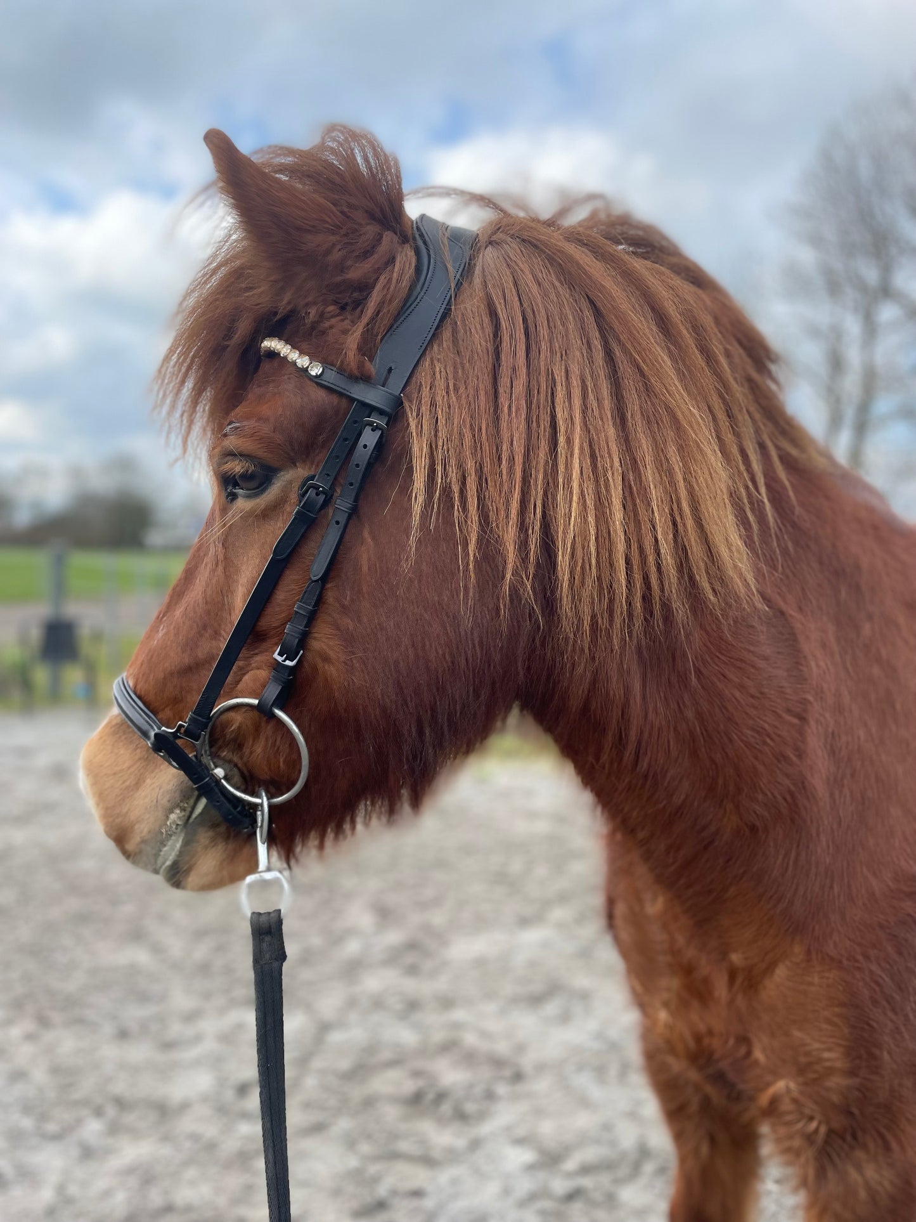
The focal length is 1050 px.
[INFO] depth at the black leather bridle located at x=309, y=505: 26.3 inches
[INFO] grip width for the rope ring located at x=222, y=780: 3.0 inches
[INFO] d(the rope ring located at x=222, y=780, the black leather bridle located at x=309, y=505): 7.6 inches
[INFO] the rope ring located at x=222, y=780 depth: 27.5 inches
